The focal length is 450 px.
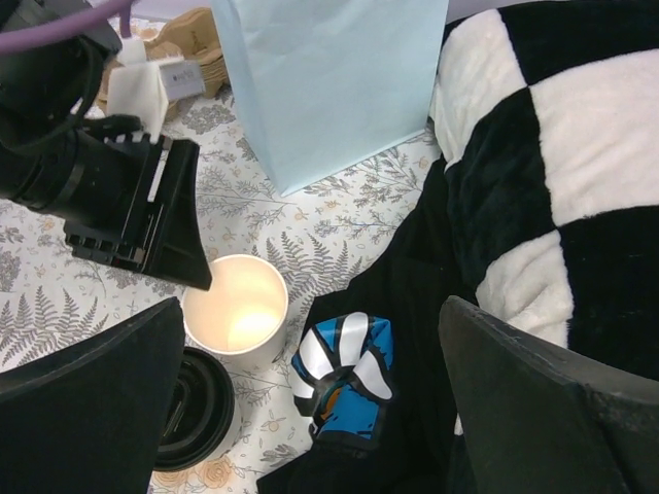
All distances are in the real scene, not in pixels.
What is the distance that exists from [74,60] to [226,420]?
0.24 m

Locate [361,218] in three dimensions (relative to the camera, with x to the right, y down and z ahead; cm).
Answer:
(3.8, -3.3, 52.9)

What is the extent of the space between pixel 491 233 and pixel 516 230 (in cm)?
2.6

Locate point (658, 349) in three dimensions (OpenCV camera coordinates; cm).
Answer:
(19.0, 5.9, 26.1)

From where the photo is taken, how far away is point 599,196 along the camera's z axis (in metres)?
0.32

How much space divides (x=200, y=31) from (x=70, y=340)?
1.446 feet

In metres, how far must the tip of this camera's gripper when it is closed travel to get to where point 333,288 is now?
0.34

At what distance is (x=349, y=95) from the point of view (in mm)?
470

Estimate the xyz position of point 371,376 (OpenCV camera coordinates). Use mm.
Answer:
(34, 106, 366)

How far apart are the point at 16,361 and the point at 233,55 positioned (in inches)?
15.32

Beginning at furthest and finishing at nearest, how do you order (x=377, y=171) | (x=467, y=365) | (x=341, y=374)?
(x=377, y=171)
(x=341, y=374)
(x=467, y=365)

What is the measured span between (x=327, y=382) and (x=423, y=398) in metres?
0.08

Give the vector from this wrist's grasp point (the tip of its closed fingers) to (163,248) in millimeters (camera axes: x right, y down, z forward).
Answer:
(-108, -19, 152)

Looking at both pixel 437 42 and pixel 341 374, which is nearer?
pixel 341 374

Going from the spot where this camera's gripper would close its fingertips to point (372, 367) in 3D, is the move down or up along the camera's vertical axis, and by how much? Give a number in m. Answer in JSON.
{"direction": "down", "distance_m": 0.080}

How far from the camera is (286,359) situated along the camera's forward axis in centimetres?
44.9

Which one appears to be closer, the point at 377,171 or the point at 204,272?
the point at 204,272

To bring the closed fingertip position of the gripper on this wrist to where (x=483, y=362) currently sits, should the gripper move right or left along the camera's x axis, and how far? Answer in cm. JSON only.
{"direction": "right", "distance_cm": 4.4}

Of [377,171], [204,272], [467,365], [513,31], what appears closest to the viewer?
[467,365]

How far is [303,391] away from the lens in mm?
381

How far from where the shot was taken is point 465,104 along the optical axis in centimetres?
44.7

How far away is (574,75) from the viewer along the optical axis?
1.230ft

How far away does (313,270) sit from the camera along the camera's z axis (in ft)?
1.63

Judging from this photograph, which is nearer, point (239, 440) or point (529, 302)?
point (529, 302)

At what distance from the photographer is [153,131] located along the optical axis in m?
0.30

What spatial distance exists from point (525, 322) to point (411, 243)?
0.17 metres

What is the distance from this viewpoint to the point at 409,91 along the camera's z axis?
51.2 centimetres
